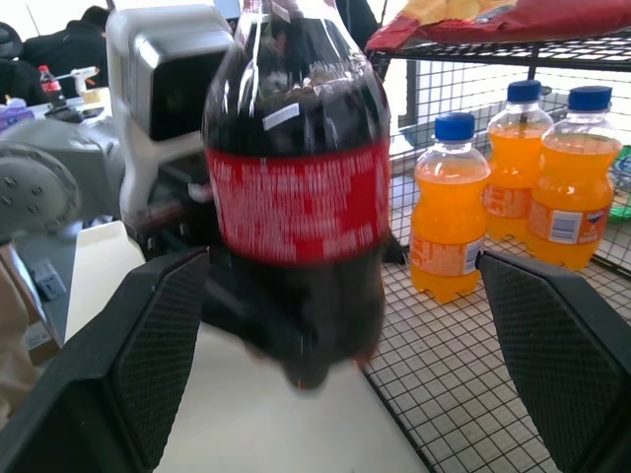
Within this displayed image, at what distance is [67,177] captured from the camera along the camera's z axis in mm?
217

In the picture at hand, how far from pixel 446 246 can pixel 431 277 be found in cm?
3.4

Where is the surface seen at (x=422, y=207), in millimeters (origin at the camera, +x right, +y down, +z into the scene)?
(93, -24, 324)

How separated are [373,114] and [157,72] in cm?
7.7

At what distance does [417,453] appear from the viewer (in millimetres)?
232

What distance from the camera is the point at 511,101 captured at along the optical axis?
1.198 ft

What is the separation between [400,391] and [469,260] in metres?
0.124

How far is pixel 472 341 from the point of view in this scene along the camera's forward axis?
0.985 feet

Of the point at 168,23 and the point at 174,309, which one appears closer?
the point at 174,309

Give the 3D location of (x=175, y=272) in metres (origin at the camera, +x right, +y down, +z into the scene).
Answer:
(-0.027, 0.007, 0.079)

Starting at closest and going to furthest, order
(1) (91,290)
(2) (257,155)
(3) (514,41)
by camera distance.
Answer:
1. (2) (257,155)
2. (3) (514,41)
3. (1) (91,290)

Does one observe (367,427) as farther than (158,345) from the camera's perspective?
Yes

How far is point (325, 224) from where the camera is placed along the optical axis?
4.53 inches

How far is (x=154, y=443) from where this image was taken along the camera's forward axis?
67 millimetres

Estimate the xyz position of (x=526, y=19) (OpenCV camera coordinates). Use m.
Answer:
(0.109, -0.110, 0.195)

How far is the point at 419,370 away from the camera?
0.935ft

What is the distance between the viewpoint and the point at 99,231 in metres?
0.581

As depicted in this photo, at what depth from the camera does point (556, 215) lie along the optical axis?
1.115 feet

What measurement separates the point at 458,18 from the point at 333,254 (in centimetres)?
17.4

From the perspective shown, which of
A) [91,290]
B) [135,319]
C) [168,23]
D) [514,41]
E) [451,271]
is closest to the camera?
[135,319]

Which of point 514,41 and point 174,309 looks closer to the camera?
point 174,309

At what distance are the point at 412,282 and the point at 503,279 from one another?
0.283 m

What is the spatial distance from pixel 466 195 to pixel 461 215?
0.016 meters
